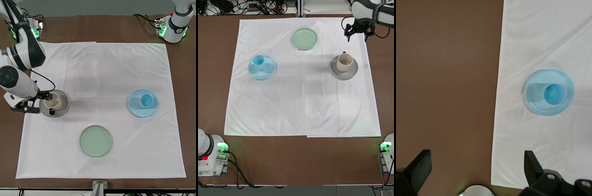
- Could you estimate how far the surface at column 515, row 121 is from the camera? Use m.
- ~0.657 m
- What depth would a depth sensor at the camera report for the blue cup at column 554, row 93? Use m.
- ~0.620 m
- Looking at this photo, what's the depth of the blue plate at column 534, row 94? Use m.
- ~0.630 m
